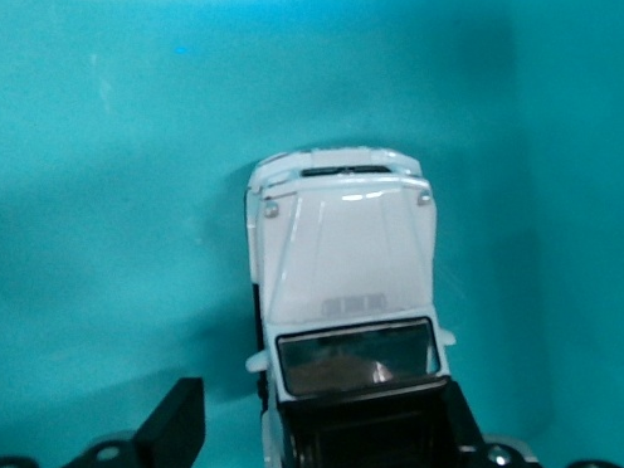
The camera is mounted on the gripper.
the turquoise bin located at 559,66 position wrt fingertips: right 70 millimeters, up 107 millimeters, back 13 millimeters
